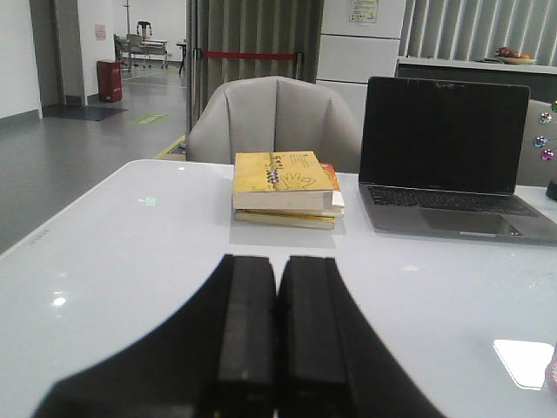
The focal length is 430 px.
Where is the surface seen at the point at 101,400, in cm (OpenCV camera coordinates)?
(-2.5, 3.0, 6.1)

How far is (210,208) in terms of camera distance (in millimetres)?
693

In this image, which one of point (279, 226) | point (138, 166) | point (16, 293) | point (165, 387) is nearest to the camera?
point (165, 387)

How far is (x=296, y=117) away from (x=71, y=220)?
0.722 metres

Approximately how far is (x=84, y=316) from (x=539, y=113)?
42.82 inches

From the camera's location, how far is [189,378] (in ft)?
0.223

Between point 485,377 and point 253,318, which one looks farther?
point 485,377

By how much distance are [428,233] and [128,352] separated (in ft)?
2.050

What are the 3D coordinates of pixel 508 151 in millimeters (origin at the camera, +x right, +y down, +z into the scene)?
(435, -73, 817)

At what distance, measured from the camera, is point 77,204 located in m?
0.680

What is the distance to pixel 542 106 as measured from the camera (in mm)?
1075

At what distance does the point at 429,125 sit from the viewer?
2.659 feet

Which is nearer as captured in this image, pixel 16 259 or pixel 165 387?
pixel 165 387

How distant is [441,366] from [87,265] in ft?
1.311

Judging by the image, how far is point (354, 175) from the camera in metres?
0.906

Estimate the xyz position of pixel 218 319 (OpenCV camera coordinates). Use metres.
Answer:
(-0.012, 0.026, 0.087)

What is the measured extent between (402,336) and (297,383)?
1.263 ft

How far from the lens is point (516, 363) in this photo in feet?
1.292

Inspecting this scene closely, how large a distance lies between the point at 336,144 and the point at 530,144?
47.1 cm

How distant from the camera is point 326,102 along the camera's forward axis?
1.175 m

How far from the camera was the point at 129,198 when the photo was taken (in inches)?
28.03

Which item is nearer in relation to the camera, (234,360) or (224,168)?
(234,360)

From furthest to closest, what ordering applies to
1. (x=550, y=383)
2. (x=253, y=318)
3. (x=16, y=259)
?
(x=16, y=259) → (x=550, y=383) → (x=253, y=318)
